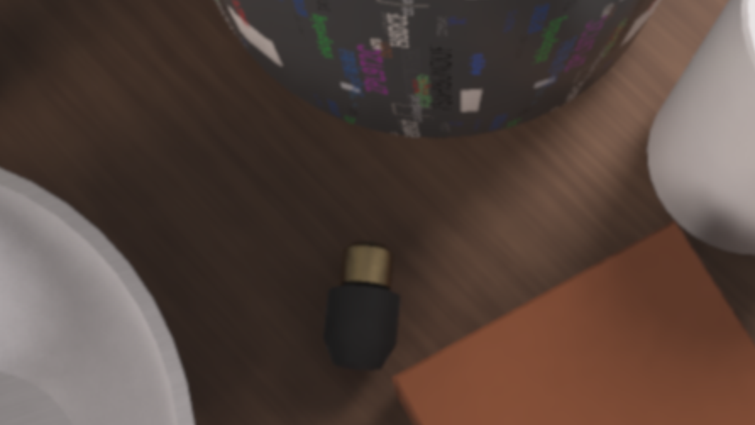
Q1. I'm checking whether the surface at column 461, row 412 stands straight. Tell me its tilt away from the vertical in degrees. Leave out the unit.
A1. 90

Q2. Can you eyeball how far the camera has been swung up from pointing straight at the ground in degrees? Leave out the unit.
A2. 18

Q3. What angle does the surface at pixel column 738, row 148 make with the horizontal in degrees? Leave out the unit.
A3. 90

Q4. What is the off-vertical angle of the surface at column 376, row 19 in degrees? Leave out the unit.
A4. 1

